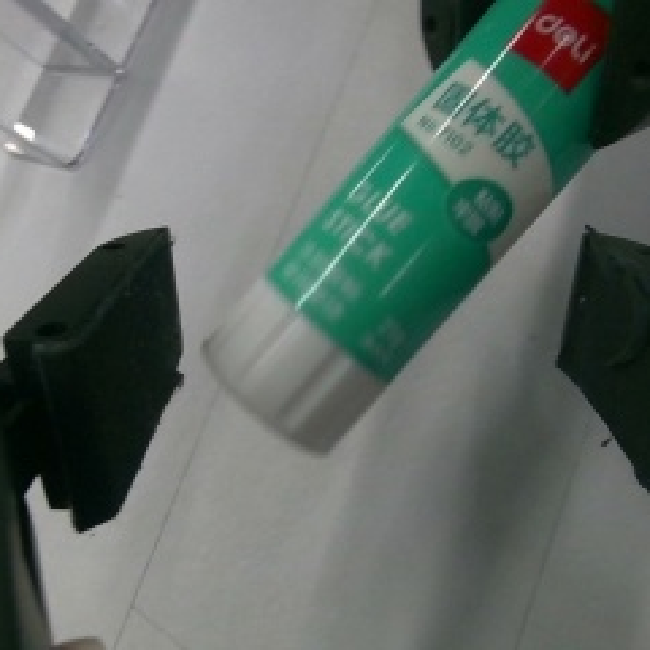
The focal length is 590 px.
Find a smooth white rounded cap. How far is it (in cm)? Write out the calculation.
Pixel: (299, 383)
Opposite edges: (227, 320), (350, 426)
Span in the image = sqrt((350 - 227)^2 + (426 - 320)^2) = 162 px
True span ≈ 2.3 cm
Depth = focal length * true span / span in the image = 590 * 2.3 / 162 = 8.4 cm
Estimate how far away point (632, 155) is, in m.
0.129
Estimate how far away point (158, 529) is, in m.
0.161
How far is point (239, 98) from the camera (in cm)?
19.5
